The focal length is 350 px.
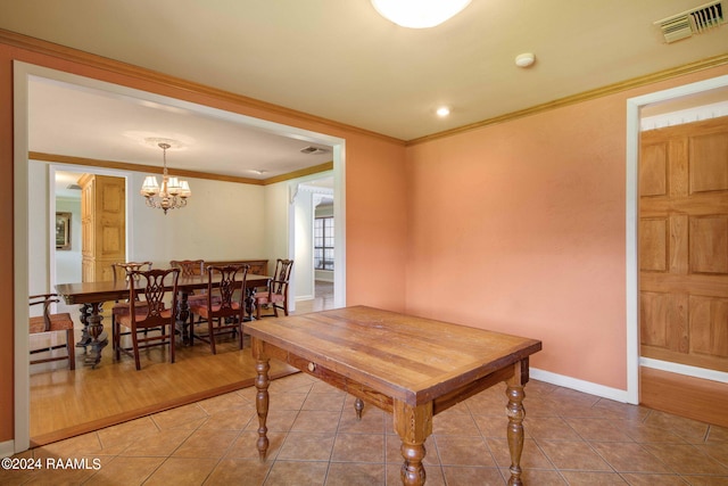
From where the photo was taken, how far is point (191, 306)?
4.13 m

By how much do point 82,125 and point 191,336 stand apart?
2.51 meters

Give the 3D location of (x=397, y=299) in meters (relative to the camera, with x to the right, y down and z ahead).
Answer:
(0.38, 0.65, 4.04)

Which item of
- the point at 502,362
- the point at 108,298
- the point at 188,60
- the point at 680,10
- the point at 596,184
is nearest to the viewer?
the point at 502,362

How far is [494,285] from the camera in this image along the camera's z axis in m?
3.37

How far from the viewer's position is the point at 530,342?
5.22ft

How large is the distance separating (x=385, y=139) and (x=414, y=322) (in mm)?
2509

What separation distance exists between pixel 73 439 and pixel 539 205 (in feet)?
12.2

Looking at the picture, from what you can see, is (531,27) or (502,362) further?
(531,27)

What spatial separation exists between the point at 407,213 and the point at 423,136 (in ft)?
2.88

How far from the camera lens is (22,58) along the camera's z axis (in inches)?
79.3

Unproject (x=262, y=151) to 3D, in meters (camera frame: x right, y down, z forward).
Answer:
(-1.36, -1.21, 4.71)

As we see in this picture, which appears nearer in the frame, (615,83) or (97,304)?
(615,83)

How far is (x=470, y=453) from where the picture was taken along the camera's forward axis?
199 centimetres

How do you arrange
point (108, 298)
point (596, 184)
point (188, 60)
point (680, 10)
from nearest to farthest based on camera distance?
point (680, 10), point (188, 60), point (596, 184), point (108, 298)

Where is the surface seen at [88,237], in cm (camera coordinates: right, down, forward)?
(-488, -10, 625)

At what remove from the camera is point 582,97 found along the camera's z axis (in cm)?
278

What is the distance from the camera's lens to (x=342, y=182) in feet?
11.7

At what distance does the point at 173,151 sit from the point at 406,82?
11.7 ft

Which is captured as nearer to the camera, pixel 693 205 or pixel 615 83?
pixel 615 83

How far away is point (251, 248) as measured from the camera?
6770 millimetres

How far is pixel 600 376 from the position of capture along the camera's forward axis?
2.74m

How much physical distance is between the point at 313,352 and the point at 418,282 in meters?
2.67
